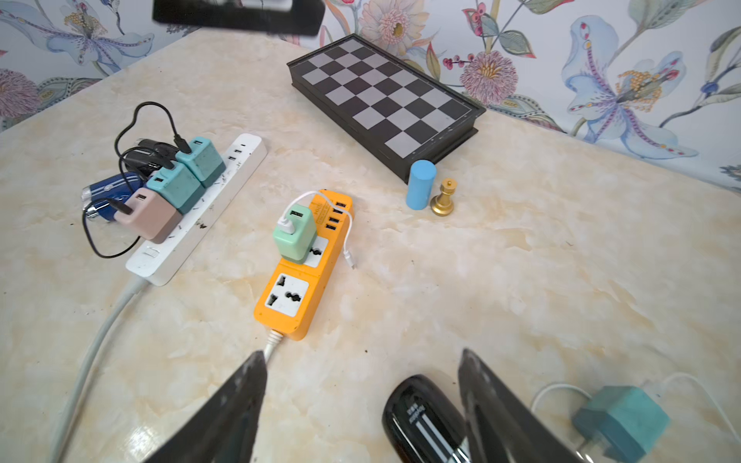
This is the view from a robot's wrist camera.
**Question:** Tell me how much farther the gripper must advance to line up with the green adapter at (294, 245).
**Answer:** 14.6 centimetres along the approach axis.

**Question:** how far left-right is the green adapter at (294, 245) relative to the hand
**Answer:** Looks like 6.5 centimetres left.

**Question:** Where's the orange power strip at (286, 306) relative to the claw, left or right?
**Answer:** It's left for the orange power strip at (286, 306).

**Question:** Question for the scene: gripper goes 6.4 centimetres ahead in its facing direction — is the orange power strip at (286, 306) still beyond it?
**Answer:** yes

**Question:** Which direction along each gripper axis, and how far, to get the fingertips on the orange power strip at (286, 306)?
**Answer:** Shift 7.5 centimetres left, 9.5 centimetres down and 13.0 centimetres forward.

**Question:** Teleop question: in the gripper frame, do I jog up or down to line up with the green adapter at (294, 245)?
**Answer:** In the gripper frame, the vertical direction toward the green adapter at (294, 245) is down.

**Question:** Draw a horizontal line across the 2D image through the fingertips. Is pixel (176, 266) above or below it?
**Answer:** Pixel (176, 266) appears above the fingertips in the 2D image.

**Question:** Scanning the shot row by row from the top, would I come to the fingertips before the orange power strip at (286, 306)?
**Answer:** No.

